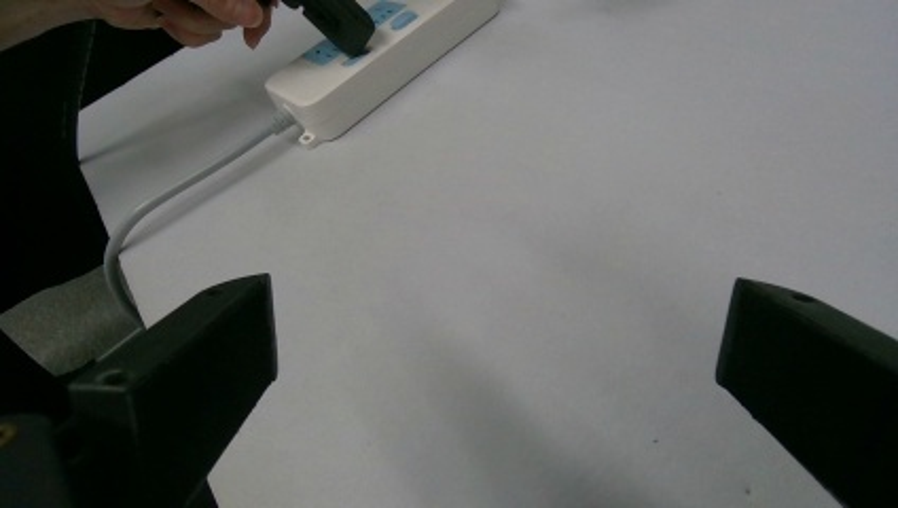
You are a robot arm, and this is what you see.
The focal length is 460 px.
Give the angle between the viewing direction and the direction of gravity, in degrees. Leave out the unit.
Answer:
42
